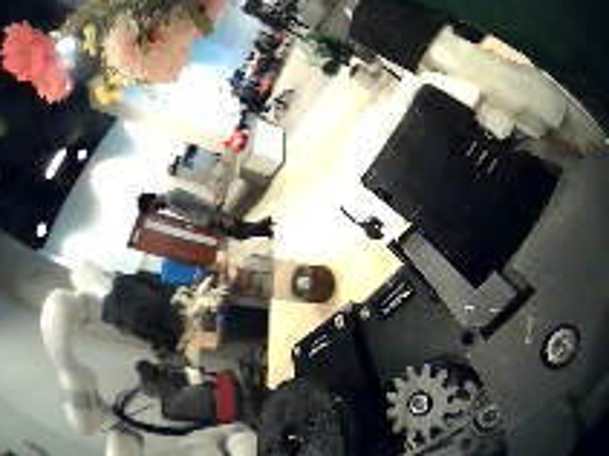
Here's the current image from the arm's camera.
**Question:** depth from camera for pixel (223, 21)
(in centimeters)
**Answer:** 407.6 cm.

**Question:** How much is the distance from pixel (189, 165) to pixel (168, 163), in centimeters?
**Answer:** 45.6 cm.

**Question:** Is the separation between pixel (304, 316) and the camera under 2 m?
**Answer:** Yes.

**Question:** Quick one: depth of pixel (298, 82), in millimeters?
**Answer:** 3475 mm.

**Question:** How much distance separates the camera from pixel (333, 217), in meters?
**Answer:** 0.759 m.

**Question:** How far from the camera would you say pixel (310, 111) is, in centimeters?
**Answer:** 277.4 cm.

